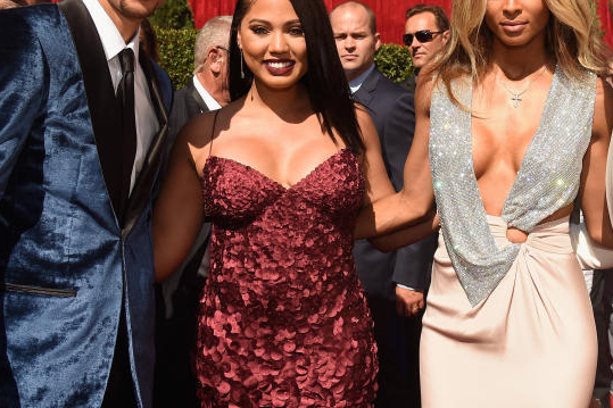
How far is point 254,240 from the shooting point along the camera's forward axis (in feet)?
7.47

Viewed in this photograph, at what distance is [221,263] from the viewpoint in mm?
2339

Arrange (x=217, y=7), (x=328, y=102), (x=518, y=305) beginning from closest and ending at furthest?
(x=518, y=305) → (x=328, y=102) → (x=217, y=7)

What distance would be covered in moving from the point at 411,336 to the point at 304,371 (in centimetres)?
182

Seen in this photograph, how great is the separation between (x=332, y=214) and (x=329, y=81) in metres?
0.44

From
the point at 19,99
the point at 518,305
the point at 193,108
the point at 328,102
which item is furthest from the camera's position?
the point at 193,108

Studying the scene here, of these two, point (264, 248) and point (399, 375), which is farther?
point (399, 375)

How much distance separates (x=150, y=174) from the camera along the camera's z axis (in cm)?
201

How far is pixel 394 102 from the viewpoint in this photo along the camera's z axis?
11.8 feet

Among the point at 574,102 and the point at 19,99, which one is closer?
the point at 19,99

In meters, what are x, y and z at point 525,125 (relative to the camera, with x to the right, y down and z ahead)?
(0.64, -0.23, 2.08)

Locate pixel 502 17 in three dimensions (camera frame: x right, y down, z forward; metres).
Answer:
(0.57, -0.54, 2.06)

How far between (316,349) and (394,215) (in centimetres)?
50

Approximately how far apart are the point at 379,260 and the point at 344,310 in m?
1.29

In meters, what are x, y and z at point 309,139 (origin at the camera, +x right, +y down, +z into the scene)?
(0.01, -0.21, 2.39)

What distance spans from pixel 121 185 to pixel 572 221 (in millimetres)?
1277

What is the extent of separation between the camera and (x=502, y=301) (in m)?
2.04

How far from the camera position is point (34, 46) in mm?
1756

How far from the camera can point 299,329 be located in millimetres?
2252

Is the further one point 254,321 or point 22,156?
point 254,321

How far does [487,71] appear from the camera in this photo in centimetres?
220

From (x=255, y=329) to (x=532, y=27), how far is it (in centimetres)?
122

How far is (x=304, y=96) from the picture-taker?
97.6 inches
